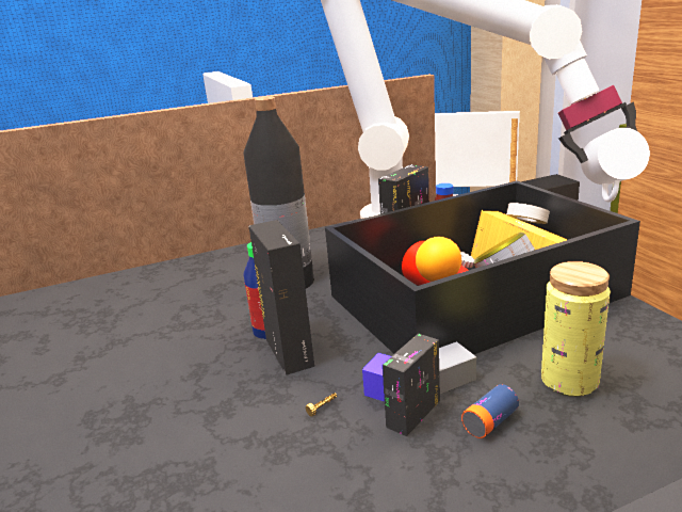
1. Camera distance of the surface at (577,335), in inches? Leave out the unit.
25.0
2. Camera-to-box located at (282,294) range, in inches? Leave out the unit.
28.4
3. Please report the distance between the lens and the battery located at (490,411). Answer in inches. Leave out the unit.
24.4
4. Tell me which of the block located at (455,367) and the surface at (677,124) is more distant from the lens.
surface at (677,124)
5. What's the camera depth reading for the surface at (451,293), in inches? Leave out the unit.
28.2
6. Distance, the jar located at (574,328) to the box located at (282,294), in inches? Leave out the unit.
13.3
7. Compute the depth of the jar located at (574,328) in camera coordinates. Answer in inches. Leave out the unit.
24.9
